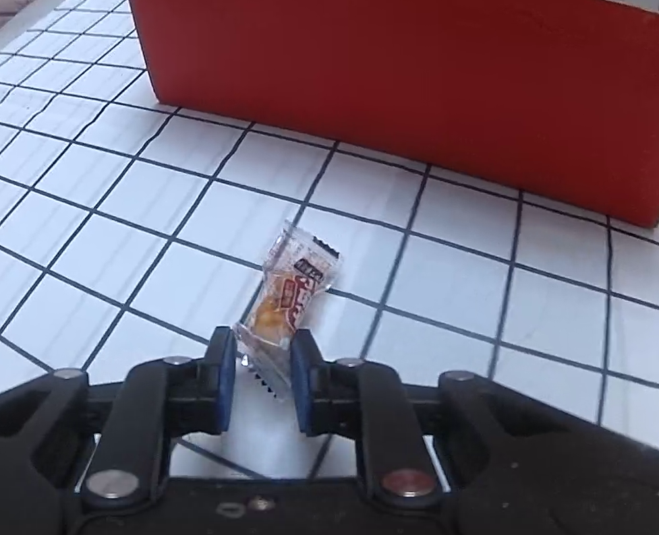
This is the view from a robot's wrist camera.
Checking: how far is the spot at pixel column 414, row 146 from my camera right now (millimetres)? 232 mm
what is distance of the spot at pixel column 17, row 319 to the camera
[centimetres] 18.6 cm
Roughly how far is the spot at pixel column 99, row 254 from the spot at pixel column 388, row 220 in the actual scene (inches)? 5.1 in
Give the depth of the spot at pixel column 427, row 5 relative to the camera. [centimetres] 16.6 cm
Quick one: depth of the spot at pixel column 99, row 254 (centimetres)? 20.7 cm
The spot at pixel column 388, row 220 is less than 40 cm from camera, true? Yes
